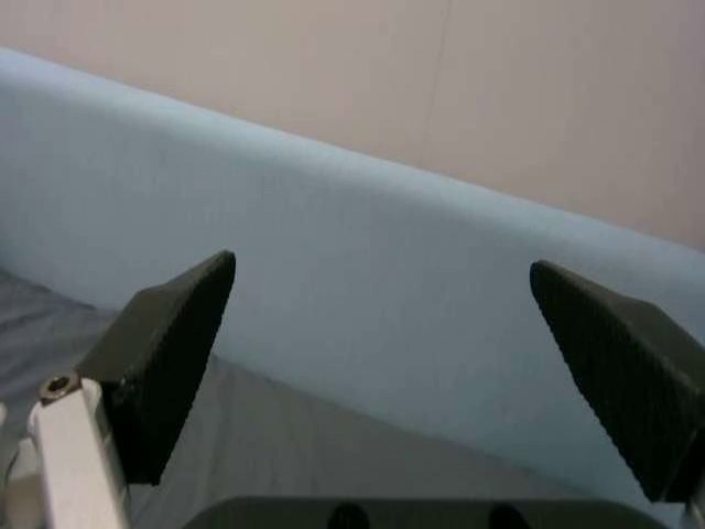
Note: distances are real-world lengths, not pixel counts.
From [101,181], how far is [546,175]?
0.815 meters

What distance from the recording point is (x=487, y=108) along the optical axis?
714 mm

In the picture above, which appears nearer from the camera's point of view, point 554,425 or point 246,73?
point 554,425

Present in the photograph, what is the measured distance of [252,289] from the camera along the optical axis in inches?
23.02

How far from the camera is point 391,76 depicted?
2.395 ft

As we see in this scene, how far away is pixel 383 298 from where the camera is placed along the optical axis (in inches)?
21.18

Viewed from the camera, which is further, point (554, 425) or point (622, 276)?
point (554, 425)

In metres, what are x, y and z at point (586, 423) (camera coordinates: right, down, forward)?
(0.350, 0.173, 0.523)

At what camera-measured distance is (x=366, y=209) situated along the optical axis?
0.504 metres

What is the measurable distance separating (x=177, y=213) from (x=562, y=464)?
26.23 inches

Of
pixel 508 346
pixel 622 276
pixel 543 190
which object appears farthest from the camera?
pixel 543 190

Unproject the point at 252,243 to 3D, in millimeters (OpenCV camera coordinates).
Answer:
(-150, -28, 555)

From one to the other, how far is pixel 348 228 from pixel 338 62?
355 mm

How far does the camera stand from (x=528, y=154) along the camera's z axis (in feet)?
2.362

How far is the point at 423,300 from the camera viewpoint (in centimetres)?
52.4

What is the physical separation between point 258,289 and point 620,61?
72.9 cm

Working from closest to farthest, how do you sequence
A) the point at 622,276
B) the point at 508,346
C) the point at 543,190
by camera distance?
the point at 622,276 → the point at 508,346 → the point at 543,190

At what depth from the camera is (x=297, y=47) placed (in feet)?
2.449

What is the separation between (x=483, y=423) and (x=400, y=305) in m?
0.200

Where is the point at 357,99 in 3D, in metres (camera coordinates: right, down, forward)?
(0.017, -0.263, 0.749)

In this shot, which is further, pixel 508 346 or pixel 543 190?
pixel 543 190

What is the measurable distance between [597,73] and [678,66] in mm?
131

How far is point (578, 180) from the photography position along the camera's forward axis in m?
0.715
